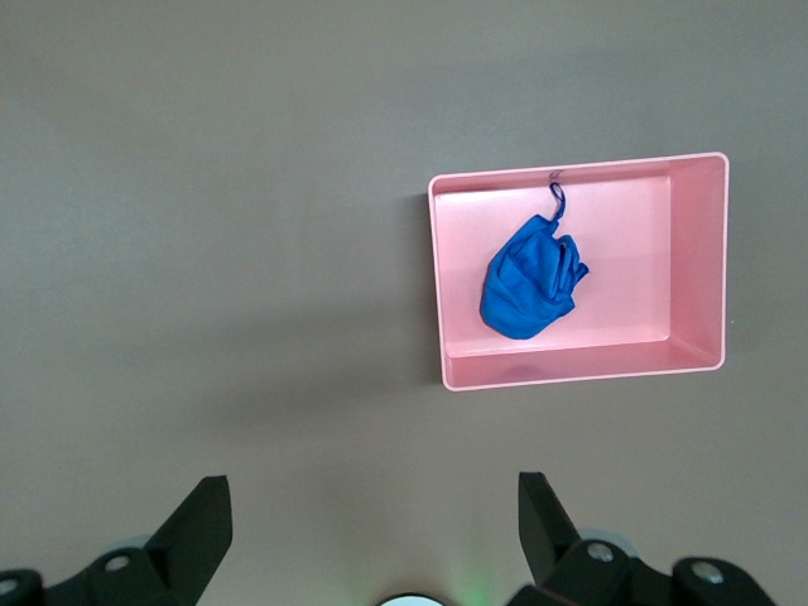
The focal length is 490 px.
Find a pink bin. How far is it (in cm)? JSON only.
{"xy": [647, 220], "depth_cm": 61.8}
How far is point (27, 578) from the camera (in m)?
0.099
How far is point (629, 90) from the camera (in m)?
0.592
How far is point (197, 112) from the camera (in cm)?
60.4
